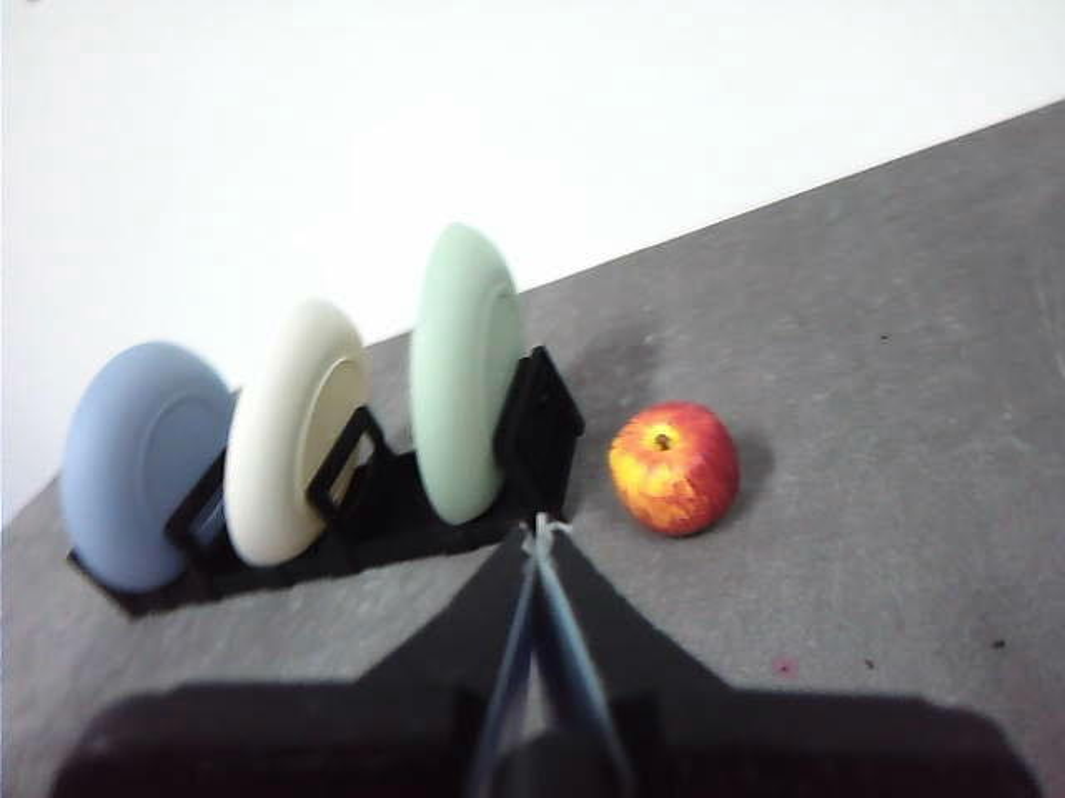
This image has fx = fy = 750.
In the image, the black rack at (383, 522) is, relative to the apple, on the left.
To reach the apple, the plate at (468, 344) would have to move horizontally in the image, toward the right.
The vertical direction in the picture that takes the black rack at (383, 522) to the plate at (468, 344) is up.
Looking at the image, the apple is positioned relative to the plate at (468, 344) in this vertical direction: down.
